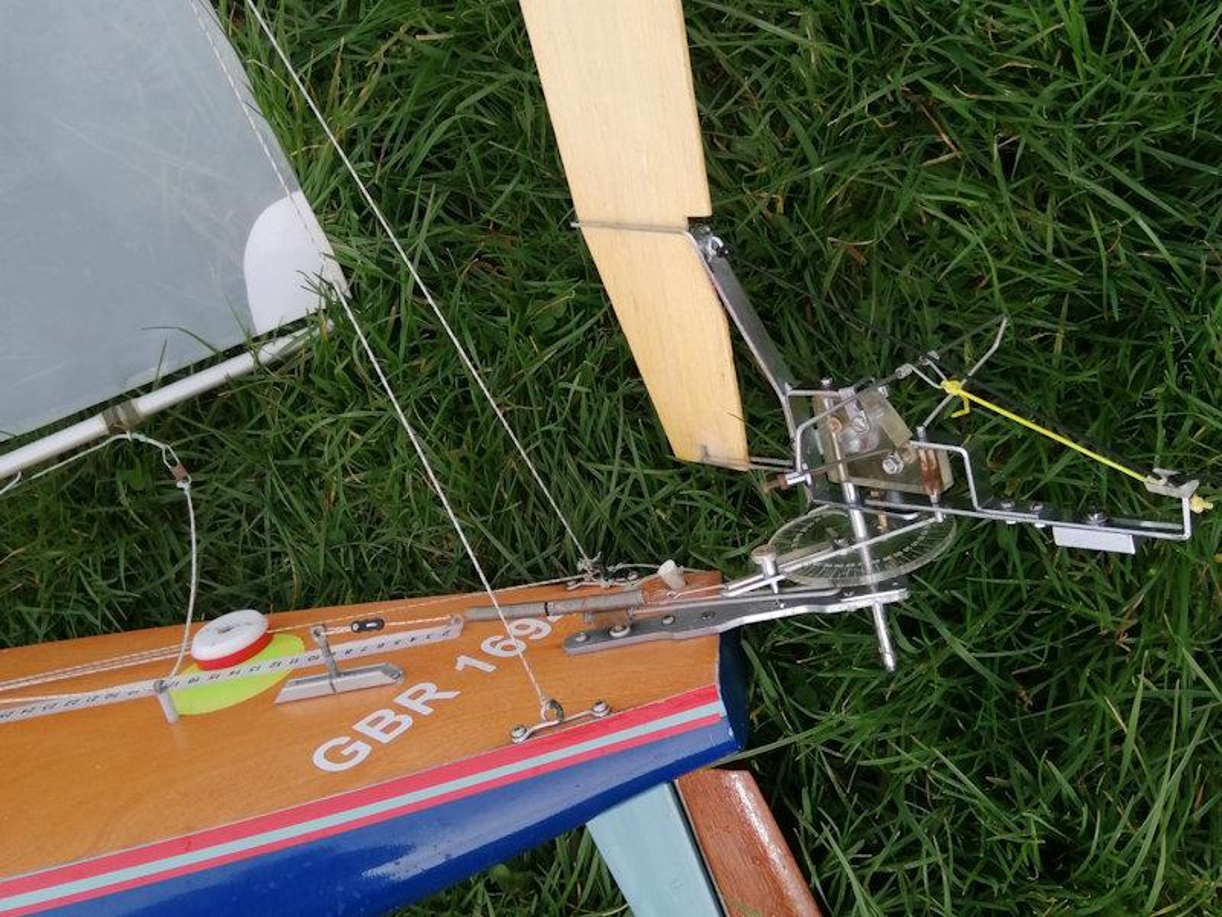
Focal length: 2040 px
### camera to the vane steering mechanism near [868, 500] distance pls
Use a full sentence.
From the lens, the vane steering mechanism near [868, 500] is about 0.909 m away.

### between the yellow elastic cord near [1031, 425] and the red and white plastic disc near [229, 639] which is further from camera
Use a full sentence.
Between the red and white plastic disc near [229, 639] and the yellow elastic cord near [1031, 425], the one that lies farther from the camera is the red and white plastic disc.

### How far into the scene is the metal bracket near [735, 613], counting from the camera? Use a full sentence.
The metal bracket near [735, 613] is at a depth of 0.937 m.

